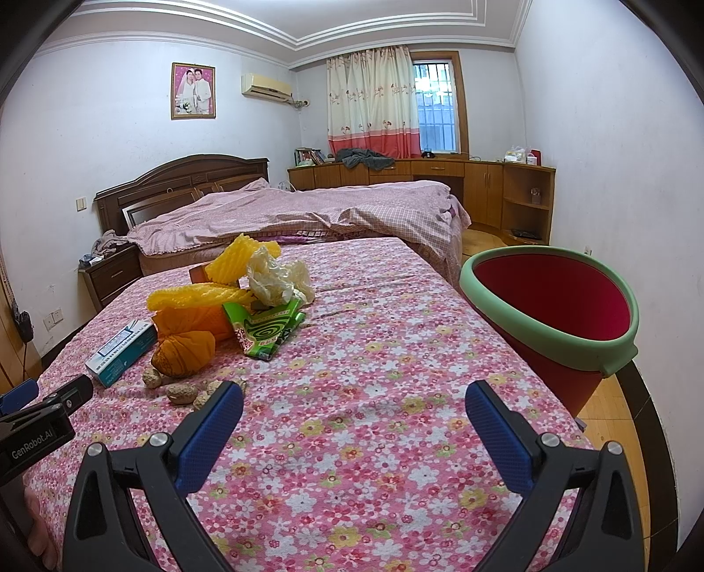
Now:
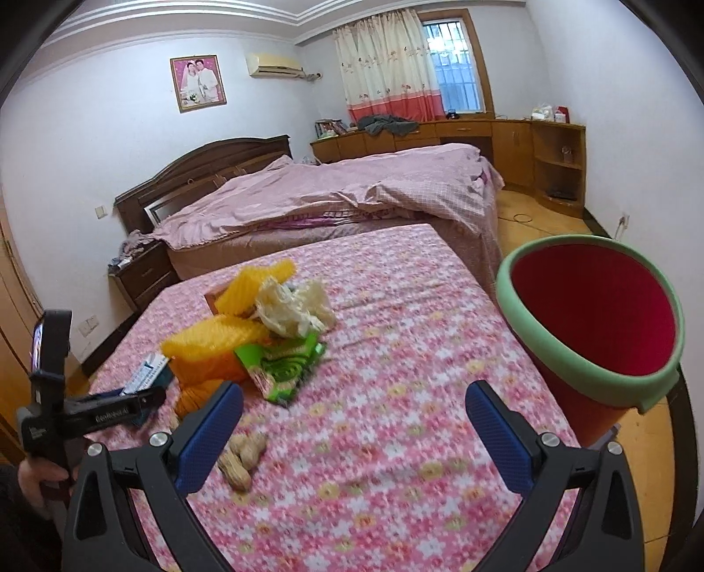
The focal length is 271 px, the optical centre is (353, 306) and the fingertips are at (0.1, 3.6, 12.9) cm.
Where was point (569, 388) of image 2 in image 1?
[530, 350]
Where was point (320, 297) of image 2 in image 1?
[302, 275]
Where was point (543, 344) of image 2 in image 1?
[504, 313]
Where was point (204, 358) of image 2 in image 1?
[192, 307]
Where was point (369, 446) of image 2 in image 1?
[350, 387]
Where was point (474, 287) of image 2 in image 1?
[440, 279]
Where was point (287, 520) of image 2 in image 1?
[266, 457]
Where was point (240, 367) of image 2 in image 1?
[225, 322]
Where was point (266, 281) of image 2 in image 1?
[259, 249]
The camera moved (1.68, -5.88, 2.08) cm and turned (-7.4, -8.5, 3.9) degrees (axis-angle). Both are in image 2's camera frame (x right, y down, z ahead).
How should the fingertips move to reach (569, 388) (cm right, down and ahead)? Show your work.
In image 1: (530, 350)
Lens distortion: too large to triangulate
Depth: about 15.2 cm
Right of the camera: about 16.8 cm
Down from the camera: about 6.4 cm
From the fingertips = (right, down, depth) - fingertips = (16.8, 6.4, 15.2) - (0.1, 3.6, 12.9) = (16.7, 2.8, 2.3) cm
If I closed now, would that point be between the fingertips? no
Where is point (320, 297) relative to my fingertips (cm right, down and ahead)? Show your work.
In image 1: (302, 275)
Lens distortion: small
Without the rotation = (302, 275) rotated by (7.4, 8.5, -3.9) degrees = (339, 242)
Shift in y = 242 - 297 = -55 px
Pixels from centre = 242 - 306 = -64 px
Depth = (focal length * move down - pixels from centre * move ahead) / shift = (271 * (-5.88) - (-64) * 2.08) / (-55) = (-1593.48 - (-133.12)) / (-55) = -1460.36 / (-55) = 26.6 cm
Right of the camera = (x - centre x) * depth / focal length = (320 - 353) * 26.6 / 271 = -3.2 cm
Down from the camera = (y - centre y) * depth / focal length = (297 - 306) * 26.6 / 271 = -0.9 cm
From the fingertips = (right, down, depth) - fingertips = (-3.2, -0.9, 26.6) - (0.1, 3.6, 12.9) = (-3.3, -4.5, 13.7) cm
If I closed now, would that point be between the fingertips? no
